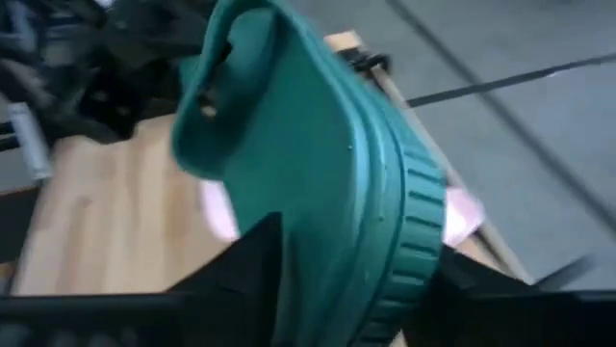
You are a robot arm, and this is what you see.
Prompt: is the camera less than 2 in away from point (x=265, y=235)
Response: No

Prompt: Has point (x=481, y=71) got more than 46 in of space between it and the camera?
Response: Yes

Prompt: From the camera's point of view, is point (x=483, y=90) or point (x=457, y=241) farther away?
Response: point (x=483, y=90)

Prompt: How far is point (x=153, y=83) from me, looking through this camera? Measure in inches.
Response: 8.7

